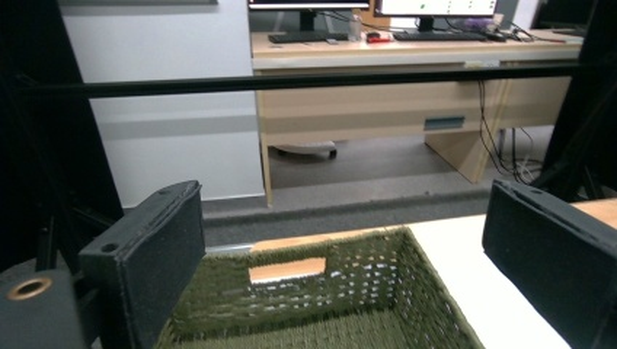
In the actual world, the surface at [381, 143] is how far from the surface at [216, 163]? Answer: 127 centimetres.
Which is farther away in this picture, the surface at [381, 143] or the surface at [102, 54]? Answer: The surface at [381, 143].
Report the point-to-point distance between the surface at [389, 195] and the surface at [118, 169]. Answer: 130 centimetres.
